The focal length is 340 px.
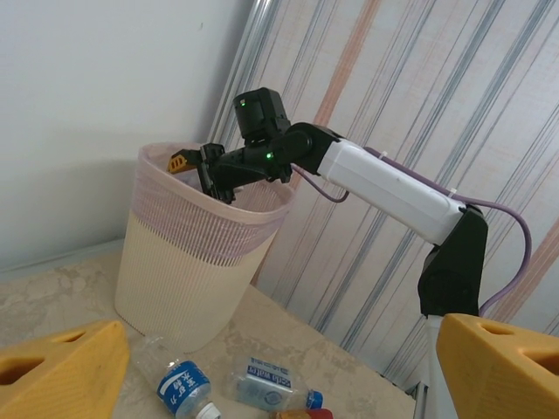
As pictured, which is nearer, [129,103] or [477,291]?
[477,291]

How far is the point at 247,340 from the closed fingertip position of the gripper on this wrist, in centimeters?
63.7

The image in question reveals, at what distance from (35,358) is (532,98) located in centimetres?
79.4

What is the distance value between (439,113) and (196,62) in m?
0.569

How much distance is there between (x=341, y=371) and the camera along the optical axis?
2.315 ft

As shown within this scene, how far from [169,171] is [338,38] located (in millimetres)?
492

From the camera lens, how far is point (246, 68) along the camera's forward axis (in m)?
0.860

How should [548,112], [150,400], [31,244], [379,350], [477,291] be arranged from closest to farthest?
[477,291], [150,400], [548,112], [31,244], [379,350]

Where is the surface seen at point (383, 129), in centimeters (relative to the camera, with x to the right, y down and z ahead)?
(23.5, -17.1, 74.6)

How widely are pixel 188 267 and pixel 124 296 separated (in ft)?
0.566

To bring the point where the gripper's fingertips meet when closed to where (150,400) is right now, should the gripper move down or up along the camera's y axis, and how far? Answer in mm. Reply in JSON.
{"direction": "down", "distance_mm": 249}

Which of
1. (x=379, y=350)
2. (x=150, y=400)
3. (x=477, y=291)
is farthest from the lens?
(x=379, y=350)

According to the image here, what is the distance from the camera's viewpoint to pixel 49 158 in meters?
0.646

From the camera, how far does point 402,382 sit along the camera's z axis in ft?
2.596

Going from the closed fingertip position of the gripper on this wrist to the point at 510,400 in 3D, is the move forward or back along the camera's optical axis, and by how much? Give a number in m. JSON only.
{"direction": "back", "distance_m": 0.029}

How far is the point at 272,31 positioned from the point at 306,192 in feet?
1.314

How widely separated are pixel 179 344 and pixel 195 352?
1.47 inches

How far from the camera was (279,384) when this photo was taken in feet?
1.765

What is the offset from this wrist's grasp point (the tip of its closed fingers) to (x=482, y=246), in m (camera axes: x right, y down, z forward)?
(0.232, 0.010, 0.286)

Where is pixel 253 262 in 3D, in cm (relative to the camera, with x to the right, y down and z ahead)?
(-3.8, 9.5, 58.8)

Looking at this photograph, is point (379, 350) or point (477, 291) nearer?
point (477, 291)

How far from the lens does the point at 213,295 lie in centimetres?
54.8

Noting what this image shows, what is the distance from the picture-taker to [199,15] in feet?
2.500

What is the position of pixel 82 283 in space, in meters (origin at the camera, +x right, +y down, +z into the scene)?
(-0.371, 0.146, 0.647)

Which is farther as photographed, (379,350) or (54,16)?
(379,350)

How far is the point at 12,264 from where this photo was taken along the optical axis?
68.6 cm

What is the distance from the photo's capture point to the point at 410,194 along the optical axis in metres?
0.420
